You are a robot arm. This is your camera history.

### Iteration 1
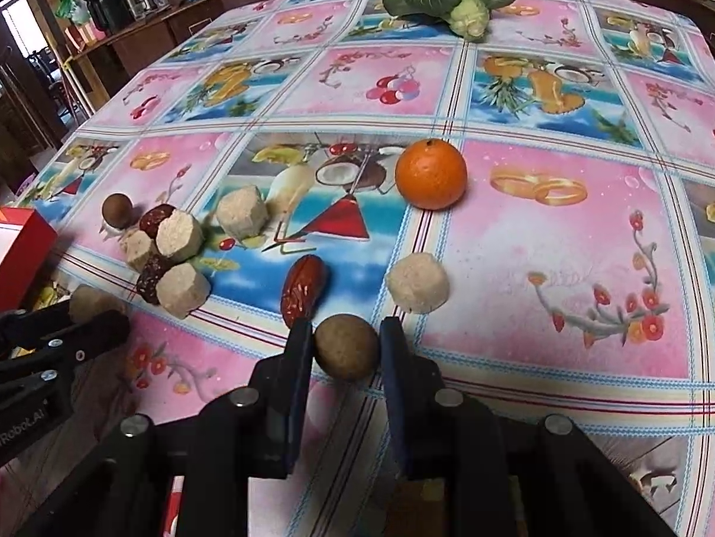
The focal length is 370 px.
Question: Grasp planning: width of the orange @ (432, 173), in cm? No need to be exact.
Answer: 3


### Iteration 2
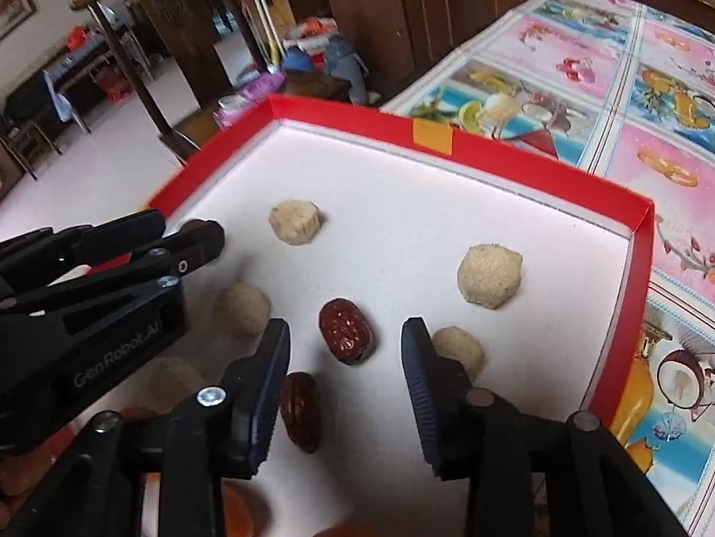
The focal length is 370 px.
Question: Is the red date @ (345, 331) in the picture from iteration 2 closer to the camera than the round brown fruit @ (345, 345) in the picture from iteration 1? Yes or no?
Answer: No

